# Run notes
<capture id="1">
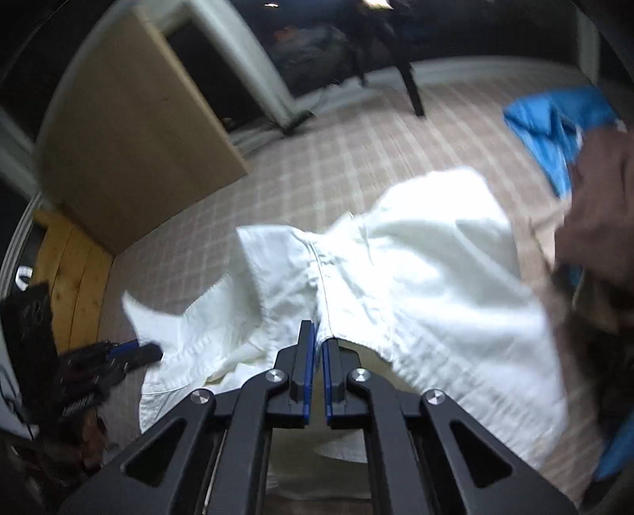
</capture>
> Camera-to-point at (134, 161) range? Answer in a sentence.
The distance between the camera and the point at (134, 161) comes out to 353 millimeters.
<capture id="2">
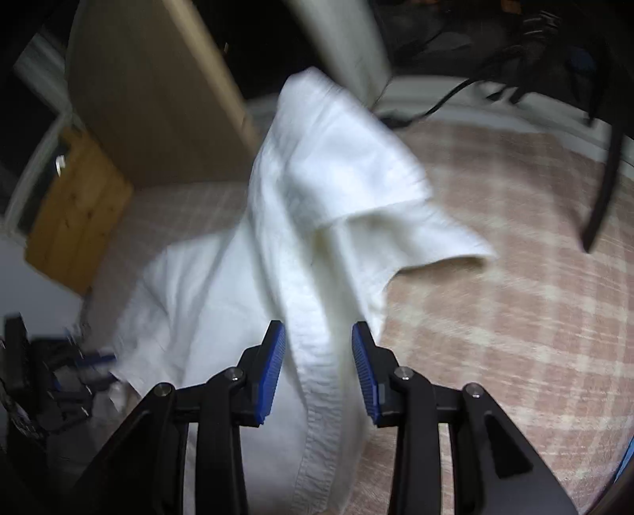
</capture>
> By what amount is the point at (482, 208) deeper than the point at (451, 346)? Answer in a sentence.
With the point at (451, 346) set to zero depth, the point at (482, 208) sits at 23 millimeters.
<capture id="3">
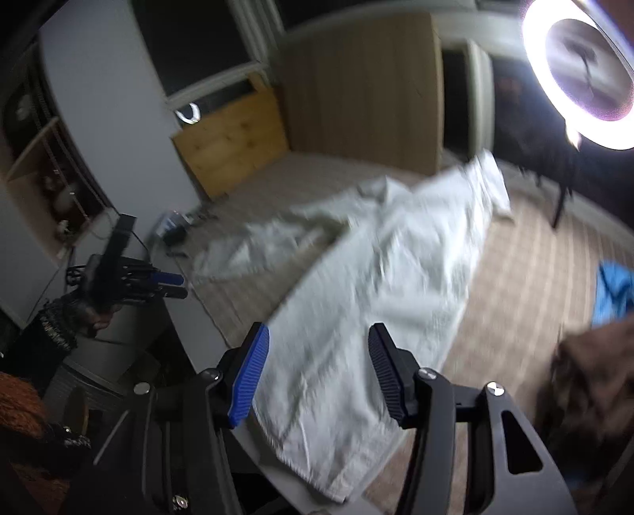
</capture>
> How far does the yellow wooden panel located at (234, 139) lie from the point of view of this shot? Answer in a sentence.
The yellow wooden panel located at (234, 139) sits 667 millimeters from the camera.
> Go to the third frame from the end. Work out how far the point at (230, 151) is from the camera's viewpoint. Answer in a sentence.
The distance between the camera and the point at (230, 151) comes out to 375 millimeters.
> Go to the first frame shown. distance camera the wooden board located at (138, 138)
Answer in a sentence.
The depth of the wooden board located at (138, 138) is 319 millimeters.
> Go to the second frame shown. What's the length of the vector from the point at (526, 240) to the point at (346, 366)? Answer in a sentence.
Taking depth into account, the point at (526, 240) and the point at (346, 366) are 159 millimeters apart.
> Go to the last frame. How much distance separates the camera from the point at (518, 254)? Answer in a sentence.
In camera coordinates, the point at (518, 254) has a depth of 318 millimeters.
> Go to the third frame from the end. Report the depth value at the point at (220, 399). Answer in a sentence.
From where the picture was taken, the point at (220, 399) is about 68 millimeters away.
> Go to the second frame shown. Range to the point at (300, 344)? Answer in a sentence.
The distance between the camera and the point at (300, 344) comes out to 127 millimeters.
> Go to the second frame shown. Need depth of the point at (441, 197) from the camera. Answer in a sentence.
The point at (441, 197) is at a depth of 174 millimeters.
